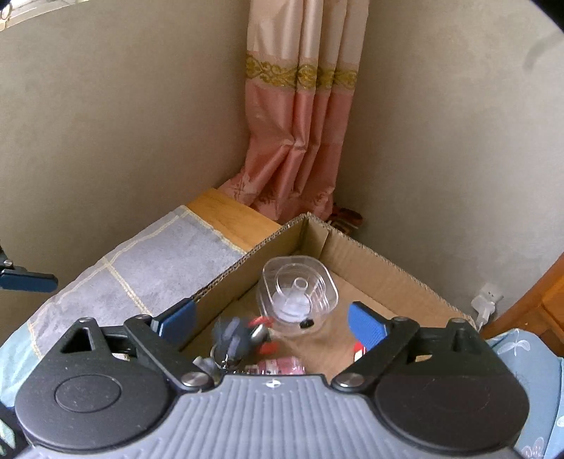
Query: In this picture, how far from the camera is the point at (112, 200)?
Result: 48.2 centimeters
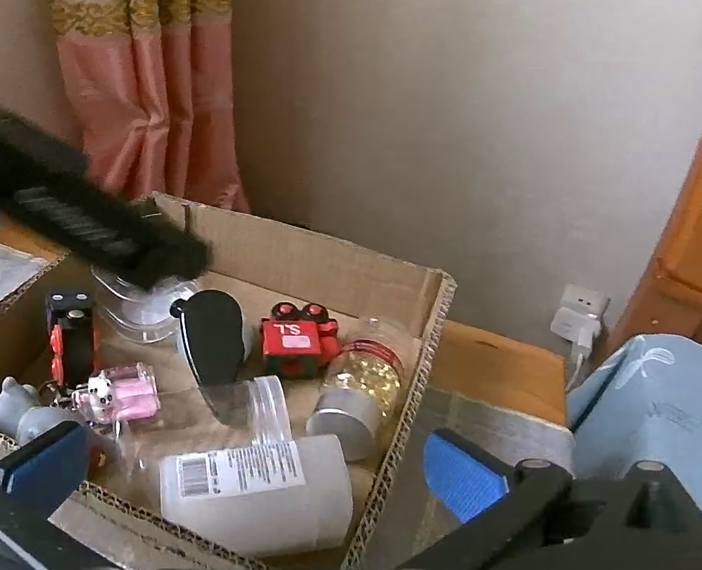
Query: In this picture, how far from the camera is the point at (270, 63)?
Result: 87.1 centimeters
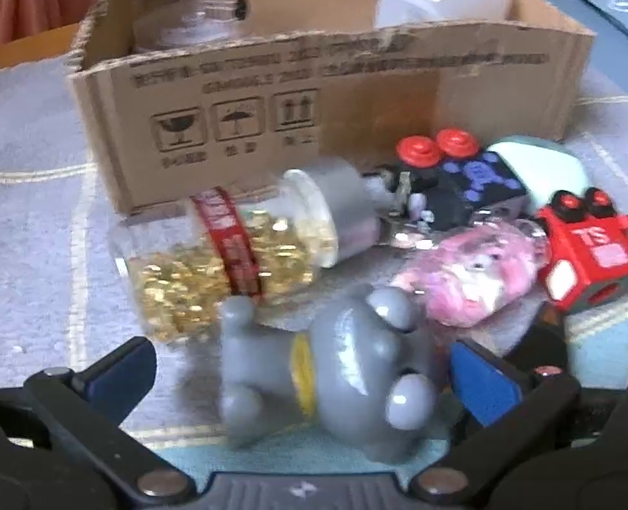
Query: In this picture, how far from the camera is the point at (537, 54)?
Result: 19.6 centimeters
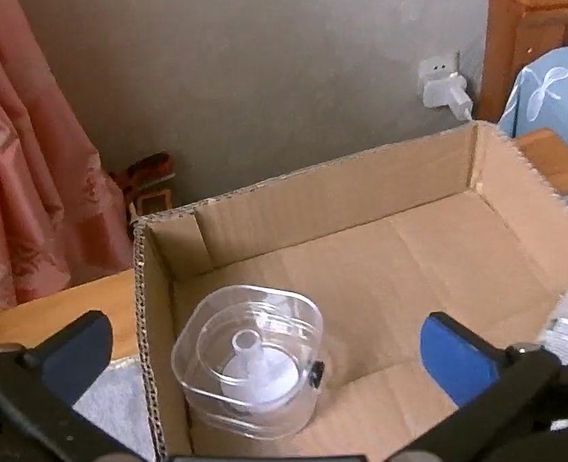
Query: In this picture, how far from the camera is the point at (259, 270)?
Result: 34.7 centimeters
